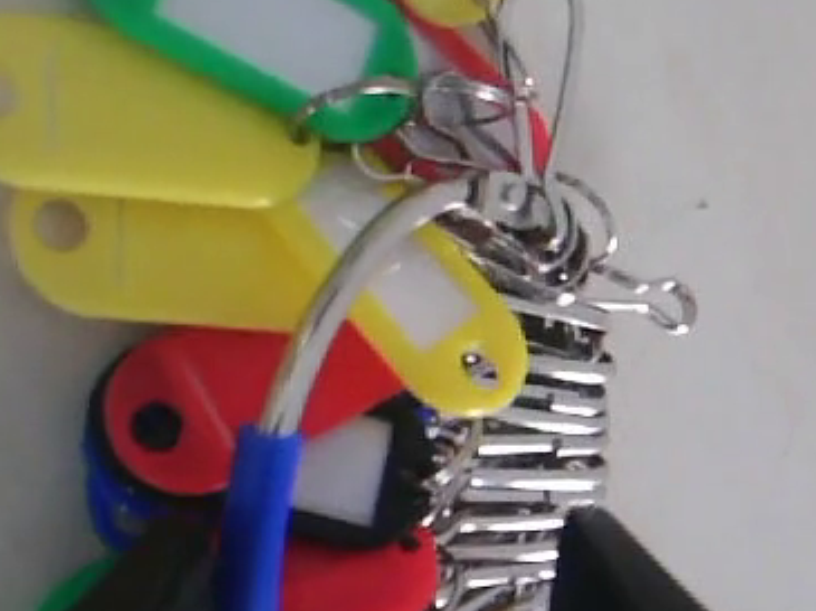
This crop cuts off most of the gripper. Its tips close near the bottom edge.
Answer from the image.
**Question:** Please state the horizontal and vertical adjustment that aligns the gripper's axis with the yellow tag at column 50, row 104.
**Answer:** 1.5 in to the left, 1.9 in up

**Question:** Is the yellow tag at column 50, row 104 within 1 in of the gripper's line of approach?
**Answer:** No

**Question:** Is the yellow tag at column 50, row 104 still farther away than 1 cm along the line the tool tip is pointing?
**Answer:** Yes

